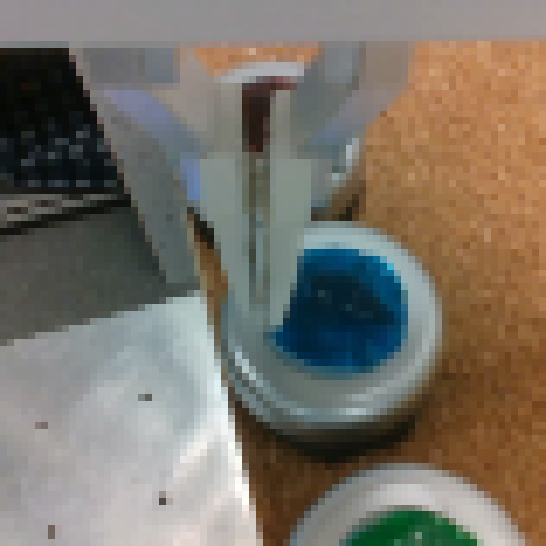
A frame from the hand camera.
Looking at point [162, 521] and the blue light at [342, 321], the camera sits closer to the blue light at [342, 321].
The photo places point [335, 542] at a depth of one hundred eighty-six millimetres.
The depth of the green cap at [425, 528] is one hundred eighty-one millimetres.
